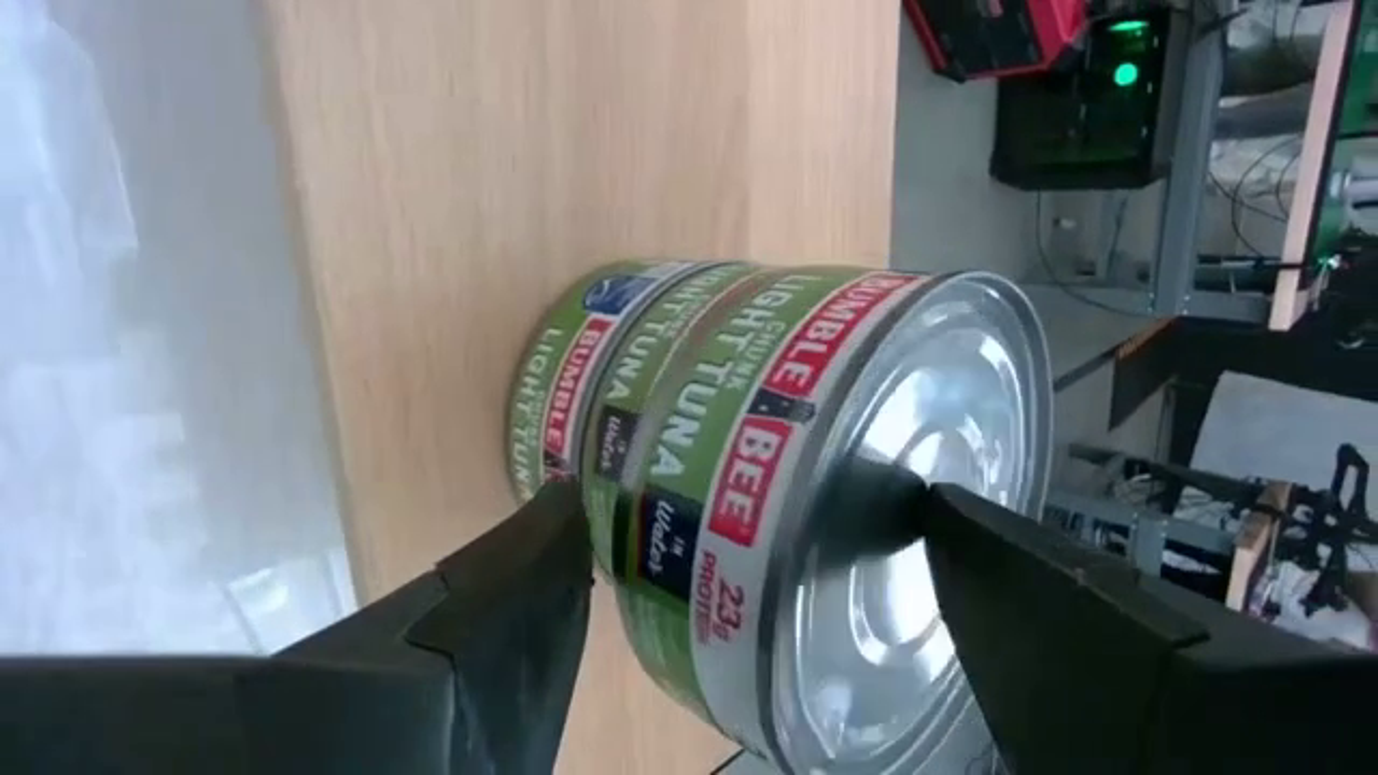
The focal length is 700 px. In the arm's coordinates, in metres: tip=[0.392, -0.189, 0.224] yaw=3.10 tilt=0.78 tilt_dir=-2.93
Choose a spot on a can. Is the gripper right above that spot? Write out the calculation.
Can: at (830, 367)
Spot straight below the gripper: (767, 510)
Offset right in the picture ≈ 0.004 m
Offset up in the picture ≈ 0.023 m
Picture right, in the arm's axes = (cos(yaw), sin(yaw)) = (cos(3.10), sin(3.10)) = (-0.999, 0.042)
Picture up, in the arm's axes = (-sin(yaw), cos(yaw)) = (-0.042, -0.999)
Move = offset right · picture right + offset up · picture up = 0.004 · (-0.999, 0.042) + 0.023 · (-0.042, -0.999) = (-0.005, -0.023) m
Goal = tip + move = (0.392, -0.189) + (-0.005, -0.023) = (0.387, -0.212) m
Length of the move = √((-0.005)² + (-0.023)²) = 0.024 m
Lined up (within 0.02 m)? 0.024 ≥ 0.02, so no
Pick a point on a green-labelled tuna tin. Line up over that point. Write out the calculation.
Green-labelled tuna tin: at (610, 293)
Spot straight below the gripper: (767, 510)
Offset right in the picture ≈ 0.013 m, ignoring height (the point only appears left of the landing spot because of the viewpoint)
Offset up in the picture ≈ 0.032 m
Picture right, in the arm's axes = (cos(yaw), sin(yaw)) = (cos(3.10), sin(3.10)) = (-0.999, 0.042)
Picture up, in the arm's axes = (-sin(yaw), cos(yaw)) = (-0.042, -0.999)
Move = offset right · picture right + offset up · picture up = 0.013 · (-0.999, 0.042) + 0.032 · (-0.042, -0.999) = (-0.014, -0.031) m
Goal = tip + move = (0.392, -0.189) + (-0.014, -0.031) = (0.378, -0.220) m
Length of the move = √((-0.014)² + (-0.031)²) = 0.034 m
Lined up before moving (within 0.02 m)? 0.034 ≥ 0.02, so no
